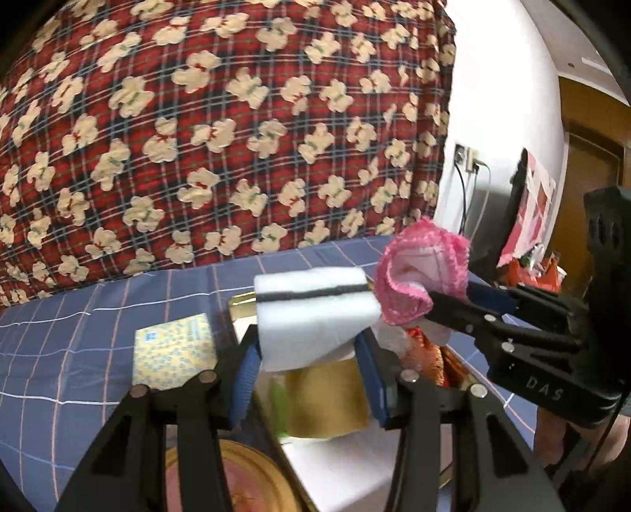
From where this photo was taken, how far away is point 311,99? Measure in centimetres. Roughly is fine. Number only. 37
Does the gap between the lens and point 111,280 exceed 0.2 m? yes
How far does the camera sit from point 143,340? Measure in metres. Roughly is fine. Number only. 0.20
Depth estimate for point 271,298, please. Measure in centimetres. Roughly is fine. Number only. 9
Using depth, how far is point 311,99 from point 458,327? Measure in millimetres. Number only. 444
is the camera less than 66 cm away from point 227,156 yes
